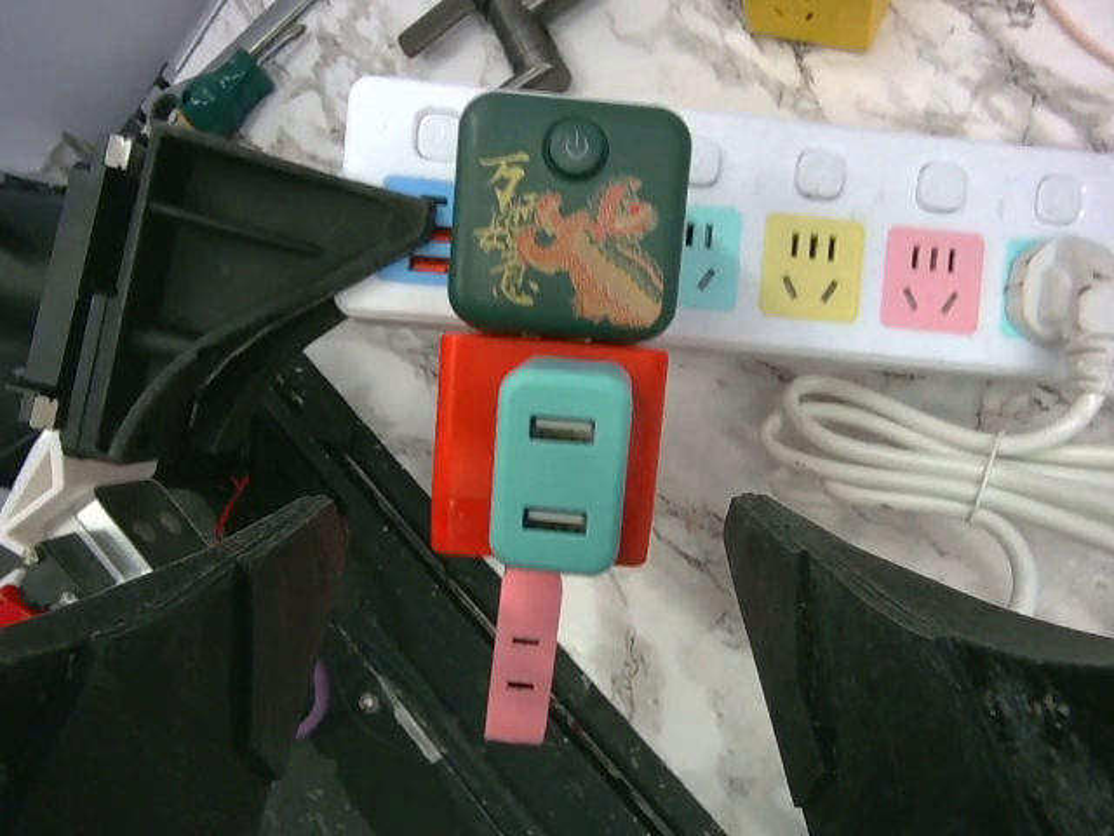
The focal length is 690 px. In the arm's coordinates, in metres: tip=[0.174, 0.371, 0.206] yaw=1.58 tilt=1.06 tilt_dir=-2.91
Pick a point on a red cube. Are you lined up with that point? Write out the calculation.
Red cube: pixel (463, 451)
Spot straight below the gripper: (533, 512)
Error right in the image ≈ -0.026 m
Error up in the image ≈ 0.015 m
Image right, in the arm's axes = (cos(yaw), sin(yaw)) = (cos(1.58), sin(1.58)) = (-0.009, 1.000)
Image up, in the arm's axes = (-sin(yaw), cos(yaw)) = (-1.000, -0.009)
Move = error right × image right + error up × image up = -0.026 × (-0.009, 1.000) + 0.015 × (-1.000, -0.009) = (-0.015, -0.026) m
Target = tip + move = (0.174, 0.371) + (-0.015, -0.026) = (0.159, 0.345) m
Length of the move = √((-0.015)² + (-0.026)²) = 0.030 m
Lined up (within 0.02 m)? 0.030 ≥ 0.02, so no
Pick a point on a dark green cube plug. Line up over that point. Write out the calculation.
Dark green cube plug: pixel (564, 218)
Spot straight below the gripper: (533, 512)
Error right in the image ≈ 0.005 m
Error up in the image ≈ 0.070 m
Image right, in the arm's axes = (cos(yaw), sin(yaw)) = (cos(1.58), sin(1.58)) = (-0.009, 1.000)
Image up, in the arm's axes = (-sin(yaw), cos(yaw)) = (-1.000, -0.009)
Move = error right × image right + error up × image up = 0.005 × (-0.009, 1.000) + 0.070 × (-1.000, -0.009) = (-0.070, 0.004) m
Target = tip + move = (0.174, 0.371) + (-0.070, 0.004) = (0.104, 0.375) m
Length of the move = √((-0.070)² + 0.004²) = 0.070 m
Lined up before moving (within 0.02 m)? 0.070 ≥ 0.02, so no
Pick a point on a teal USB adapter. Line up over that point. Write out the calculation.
Teal USB adapter: pixel (561, 462)
Spot straight below the gripper: (533, 512)
Error right in the image ≈ 0.012 m
Error up in the image ≈ 0.009 m
Image right, in the arm's axes = (cos(yaw), sin(yaw)) = (cos(1.58), sin(1.58)) = (-0.009, 1.000)
Image up, in the arm's axes = (-sin(yaw), cos(yaw)) = (-1.000, -0.009)
Move = error right × image right + error up × image up = 0.012 × (-0.009, 1.000) + 0.009 × (-1.000, -0.009) = (-0.009, 0.012) m
Target = tip + move = (0.174, 0.371) + (-0.009, 0.012) = (0.165, 0.383) m
Length of the move = √((-0.009)² + 0.012²) = 0.015 m
Lined up before moving (within 0.02 m)? 0.015 < 0.02, so yes
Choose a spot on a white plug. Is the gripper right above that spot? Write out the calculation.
White plug: pixel (1060, 288)
Spot straight below the gripper: (533, 512)
Error right in the image ≈ 0.135 m
Error up in the image ≈ 0.071 m
Image right, in the arm's axes = (cos(yaw), sin(yaw)) = (cos(1.58), sin(1.58)) = (-0.009, 1.000)
Image up, in the arm's axes = (-sin(yaw), cos(yaw)) = (-1.000, -0.009)
Move = error right × image right + error up × image up = 0.135 × (-0.009, 1.000) + 0.071 × (-1.000, -0.009) = (-0.072, 0.134) m
Target = tip + move = (0.174, 0.371) + (-0.072, 0.134) = (0.102, 0.505) m
Length of the move = √((-0.072)² + 0.134²) = 0.152 m
Lined up (within 0.02 m)? 0.152 ≥ 0.02, so no
